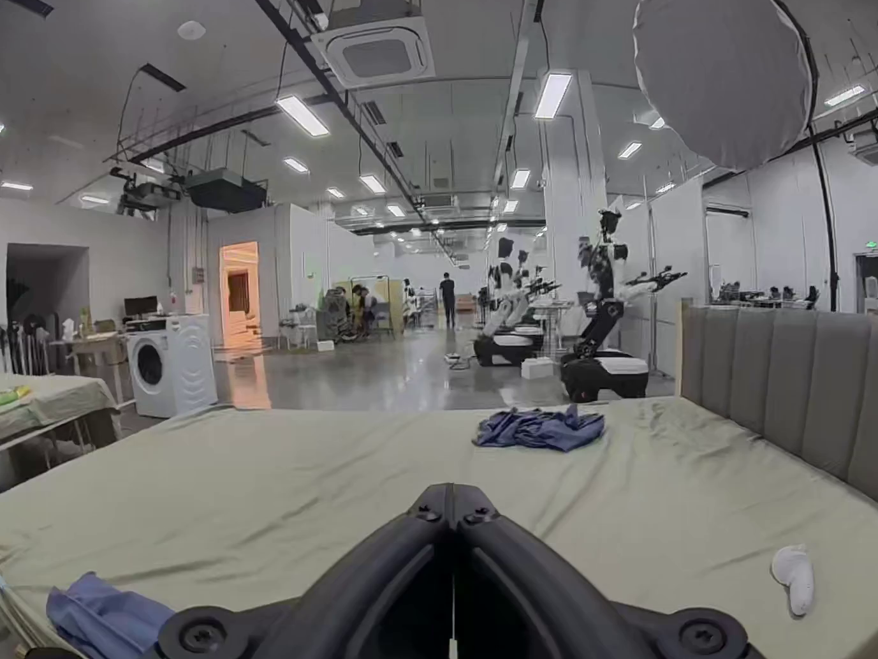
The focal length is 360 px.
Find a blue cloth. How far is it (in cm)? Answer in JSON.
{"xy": [537, 429], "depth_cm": 92.3}
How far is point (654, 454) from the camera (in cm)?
76.3
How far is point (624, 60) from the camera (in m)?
4.703
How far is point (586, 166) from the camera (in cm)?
583.3
